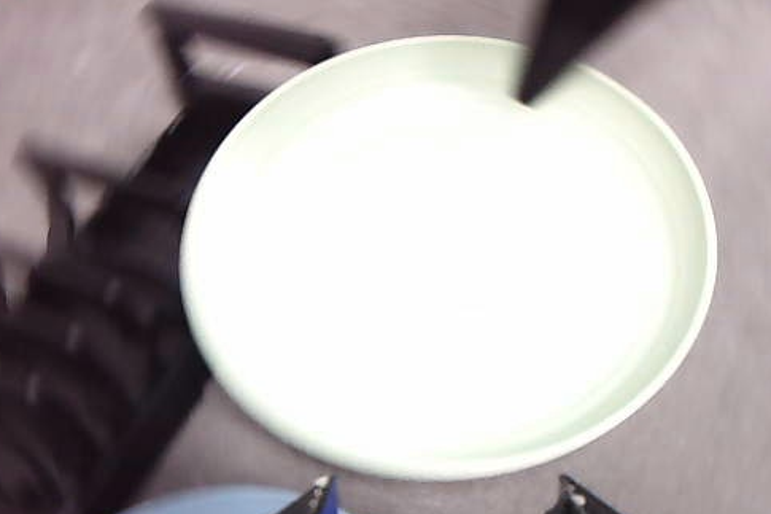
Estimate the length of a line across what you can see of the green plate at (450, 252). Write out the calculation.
True size ≈ 21.5 cm
Opposite edges: (182, 258), (716, 258)
Size in pixels = 716 - 182 = 534 px
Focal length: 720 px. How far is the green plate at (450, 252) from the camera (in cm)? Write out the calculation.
Depth = focal length × true size / size in pixels = 720 × 21.5 / 534 = 29.0 cm
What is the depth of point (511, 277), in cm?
30.8
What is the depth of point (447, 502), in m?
0.293
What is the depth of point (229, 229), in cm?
30.0
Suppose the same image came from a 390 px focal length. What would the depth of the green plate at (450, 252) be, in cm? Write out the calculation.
Depth = focal length × true size / size in pixels = 390 × 21.5 / 534 = 15.7 cm
